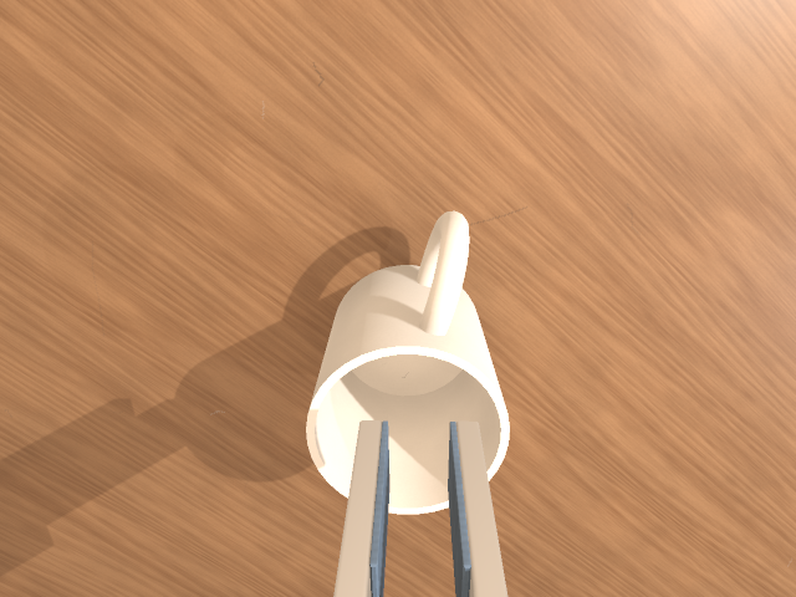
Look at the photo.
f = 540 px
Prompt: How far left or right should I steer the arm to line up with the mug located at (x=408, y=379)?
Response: 4 millimeters to the left.

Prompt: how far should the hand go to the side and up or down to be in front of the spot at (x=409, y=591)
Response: 2 millimeters to the left; 203 millimeters down.

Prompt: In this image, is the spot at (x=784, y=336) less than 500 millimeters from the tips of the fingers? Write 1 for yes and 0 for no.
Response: 1

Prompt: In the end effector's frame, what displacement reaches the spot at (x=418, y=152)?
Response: 0 millimeters to the left; 55 millimeters up; 124 millimeters forward.

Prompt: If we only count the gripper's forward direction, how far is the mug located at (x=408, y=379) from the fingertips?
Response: Roughly 116 millimeters.

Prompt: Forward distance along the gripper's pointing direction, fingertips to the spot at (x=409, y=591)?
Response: Roughly 115 millimeters.

